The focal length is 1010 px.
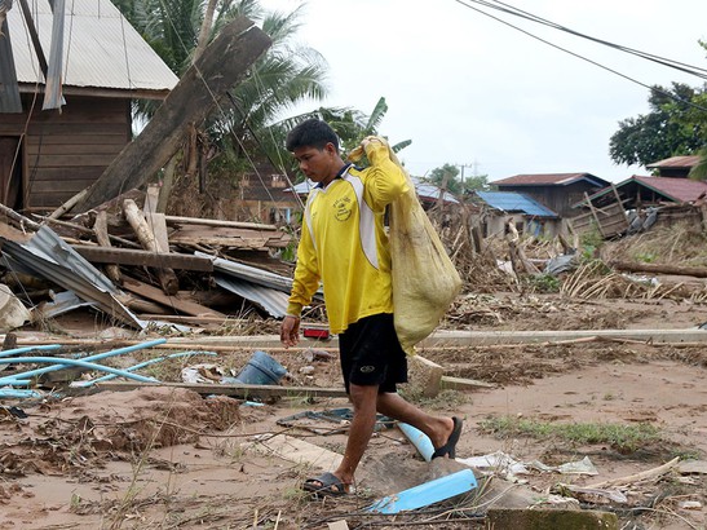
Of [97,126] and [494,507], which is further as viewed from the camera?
[97,126]

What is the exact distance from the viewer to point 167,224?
13.3m

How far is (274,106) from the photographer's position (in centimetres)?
2898

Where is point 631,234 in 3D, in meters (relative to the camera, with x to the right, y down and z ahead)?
(10.65, -1.16, 38.53)

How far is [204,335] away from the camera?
10919 millimetres

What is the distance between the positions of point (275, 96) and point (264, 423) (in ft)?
73.6

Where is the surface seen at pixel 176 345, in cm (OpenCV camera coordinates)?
(-161, 73, 918)

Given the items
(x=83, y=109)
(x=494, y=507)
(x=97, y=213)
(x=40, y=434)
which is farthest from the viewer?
(x=83, y=109)

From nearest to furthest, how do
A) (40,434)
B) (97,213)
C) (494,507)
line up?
(494,507) < (40,434) < (97,213)

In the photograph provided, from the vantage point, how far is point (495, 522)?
3777 millimetres

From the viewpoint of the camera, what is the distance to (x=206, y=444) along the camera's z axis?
6.05m

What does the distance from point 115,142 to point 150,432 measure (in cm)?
1082

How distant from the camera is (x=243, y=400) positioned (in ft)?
24.3

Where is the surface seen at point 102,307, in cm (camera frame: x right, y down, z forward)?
(-281, 47, 1132)

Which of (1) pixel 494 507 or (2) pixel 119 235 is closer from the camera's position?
(1) pixel 494 507

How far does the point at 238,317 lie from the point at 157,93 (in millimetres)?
4748

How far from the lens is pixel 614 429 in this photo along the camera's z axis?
5.99m

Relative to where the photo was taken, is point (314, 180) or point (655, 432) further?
point (655, 432)

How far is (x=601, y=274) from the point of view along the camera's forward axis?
18.7 m

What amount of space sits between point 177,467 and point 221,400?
4.69 feet

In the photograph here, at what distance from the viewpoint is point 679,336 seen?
11.0 meters

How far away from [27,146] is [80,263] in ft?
16.6

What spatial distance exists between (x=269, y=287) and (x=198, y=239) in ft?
4.25
